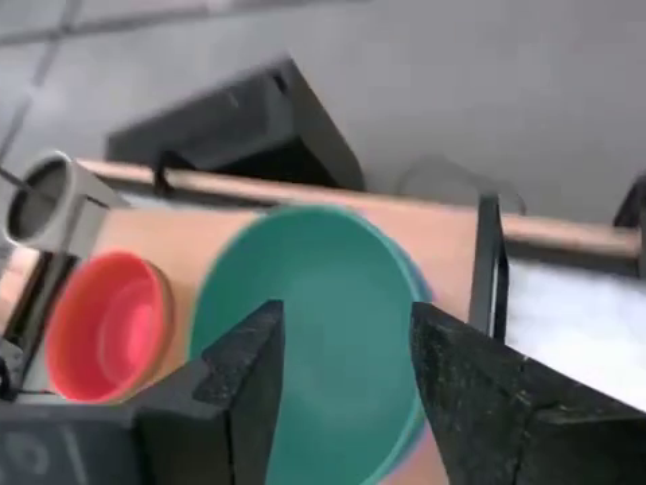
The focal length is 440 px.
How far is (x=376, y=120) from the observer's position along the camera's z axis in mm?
1583

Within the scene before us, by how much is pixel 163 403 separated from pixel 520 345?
0.41m

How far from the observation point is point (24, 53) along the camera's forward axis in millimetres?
2765

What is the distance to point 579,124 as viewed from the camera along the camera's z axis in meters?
1.32

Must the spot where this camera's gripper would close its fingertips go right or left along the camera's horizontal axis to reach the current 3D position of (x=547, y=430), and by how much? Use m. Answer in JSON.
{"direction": "right", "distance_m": 0.021}

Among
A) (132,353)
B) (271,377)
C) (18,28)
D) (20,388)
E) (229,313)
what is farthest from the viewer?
(18,28)

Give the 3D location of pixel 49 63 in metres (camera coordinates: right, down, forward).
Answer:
(-1.700, -1.106, 2.606)

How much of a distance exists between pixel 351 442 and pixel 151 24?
2.66 metres

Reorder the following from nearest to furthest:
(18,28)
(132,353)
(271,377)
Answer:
(271,377)
(132,353)
(18,28)

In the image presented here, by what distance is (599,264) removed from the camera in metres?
0.40

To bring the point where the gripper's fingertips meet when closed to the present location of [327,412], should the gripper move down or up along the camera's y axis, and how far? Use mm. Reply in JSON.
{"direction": "down", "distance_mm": 85}

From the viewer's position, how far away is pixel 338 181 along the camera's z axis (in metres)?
1.19

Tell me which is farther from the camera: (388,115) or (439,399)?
(388,115)

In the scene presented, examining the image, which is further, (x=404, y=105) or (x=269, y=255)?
(x=404, y=105)

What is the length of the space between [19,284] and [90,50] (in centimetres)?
231.1

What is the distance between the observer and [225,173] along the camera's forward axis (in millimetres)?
1045

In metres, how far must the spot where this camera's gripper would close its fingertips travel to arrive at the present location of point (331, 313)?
0.18

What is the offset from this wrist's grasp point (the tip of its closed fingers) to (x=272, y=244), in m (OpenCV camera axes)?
(-0.039, -0.018, 0.169)

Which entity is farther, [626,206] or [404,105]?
[404,105]

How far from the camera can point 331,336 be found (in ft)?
0.94

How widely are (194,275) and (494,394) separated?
35.0cm

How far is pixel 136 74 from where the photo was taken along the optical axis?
2.23 metres

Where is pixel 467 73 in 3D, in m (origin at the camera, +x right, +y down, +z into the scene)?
(0.499, -0.584, 1.516)

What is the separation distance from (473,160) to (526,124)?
0.640 ft

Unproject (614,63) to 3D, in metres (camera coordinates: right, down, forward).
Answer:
(0.883, -0.541, 1.342)

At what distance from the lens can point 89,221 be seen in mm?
453

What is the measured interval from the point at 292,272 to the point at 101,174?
55.8 centimetres
